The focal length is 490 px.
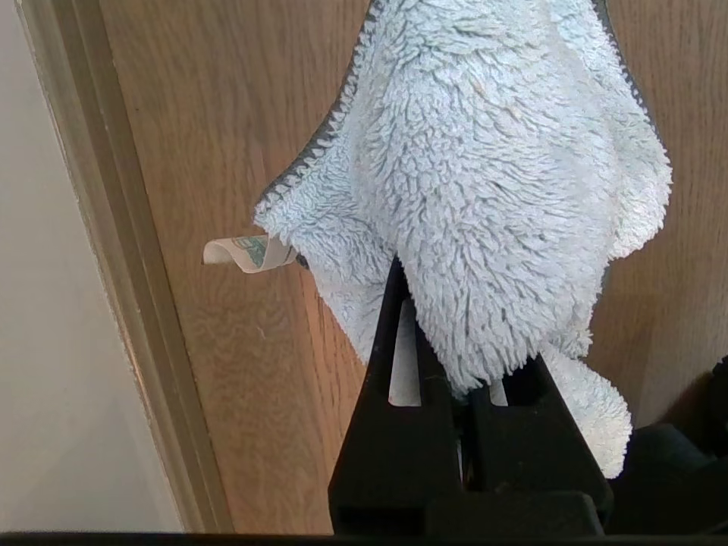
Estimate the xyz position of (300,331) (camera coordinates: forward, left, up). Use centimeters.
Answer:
(53.2, 6.7, -6.3)

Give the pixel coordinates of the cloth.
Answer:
(491,190)

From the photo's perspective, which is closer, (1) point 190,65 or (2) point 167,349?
(1) point 190,65

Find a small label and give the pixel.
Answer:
[242,254]

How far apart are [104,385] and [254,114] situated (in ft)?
0.88

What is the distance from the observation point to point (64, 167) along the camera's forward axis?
0.40m

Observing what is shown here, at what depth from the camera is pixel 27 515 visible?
1.192 feet

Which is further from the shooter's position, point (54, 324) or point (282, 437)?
point (282, 437)

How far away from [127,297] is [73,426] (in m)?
0.11

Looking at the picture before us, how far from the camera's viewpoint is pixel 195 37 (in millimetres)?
426

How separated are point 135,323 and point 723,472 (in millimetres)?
494

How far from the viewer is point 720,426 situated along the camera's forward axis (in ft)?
1.54

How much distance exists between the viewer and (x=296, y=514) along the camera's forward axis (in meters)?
0.64

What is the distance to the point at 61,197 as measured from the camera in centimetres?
39.3

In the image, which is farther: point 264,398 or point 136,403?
point 264,398

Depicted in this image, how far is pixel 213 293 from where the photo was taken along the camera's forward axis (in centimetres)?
52.1

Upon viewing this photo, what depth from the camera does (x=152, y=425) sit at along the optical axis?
1.654 ft

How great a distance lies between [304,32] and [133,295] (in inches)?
10.76

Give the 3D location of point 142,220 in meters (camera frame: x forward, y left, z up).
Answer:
(0.476, 0.204, 0.048)
